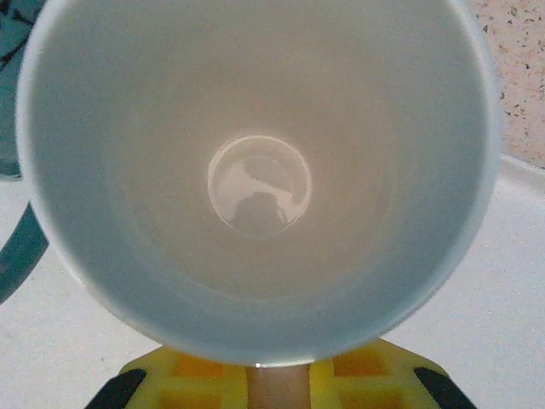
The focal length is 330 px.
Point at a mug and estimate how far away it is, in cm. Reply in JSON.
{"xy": [260, 175], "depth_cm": 14.7}
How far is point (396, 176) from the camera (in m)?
0.079
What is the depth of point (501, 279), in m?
0.155
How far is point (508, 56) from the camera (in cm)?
16.6
